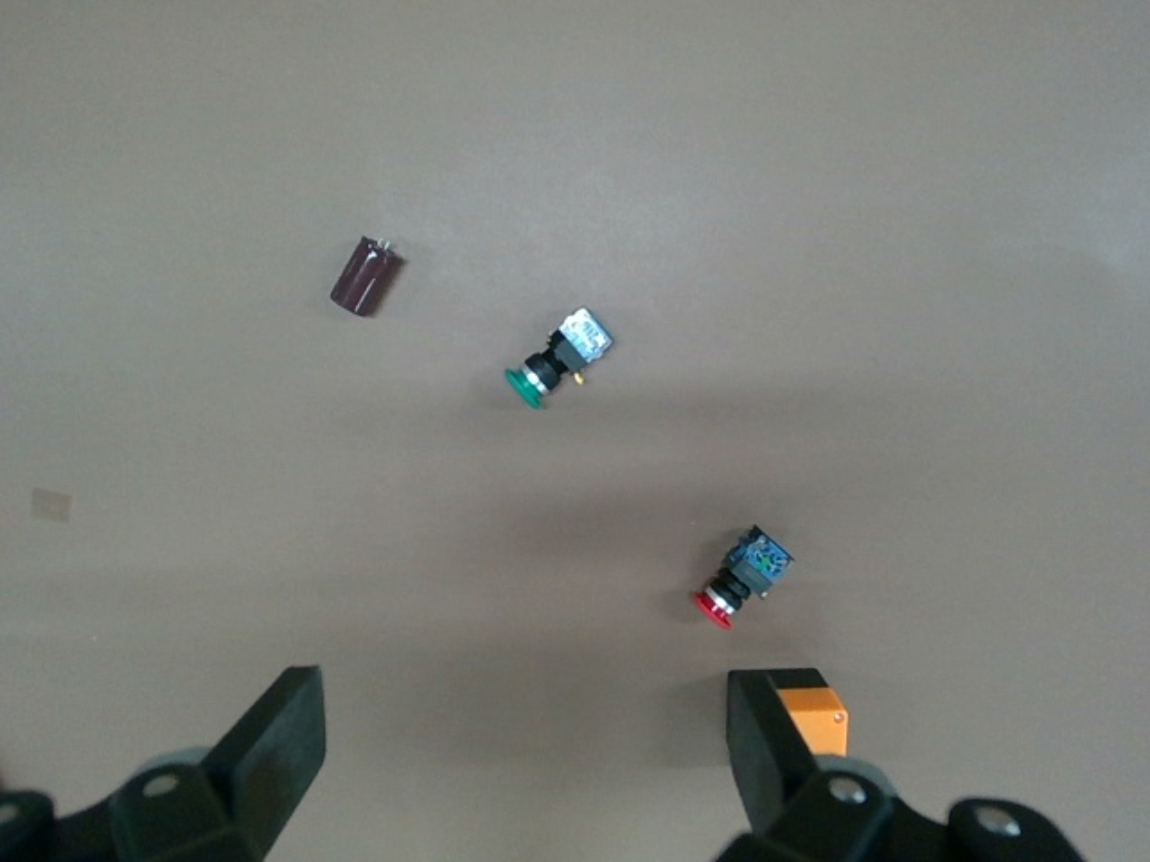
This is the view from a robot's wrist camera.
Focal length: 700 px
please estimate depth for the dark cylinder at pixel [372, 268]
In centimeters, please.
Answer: The depth is 49.2 cm.
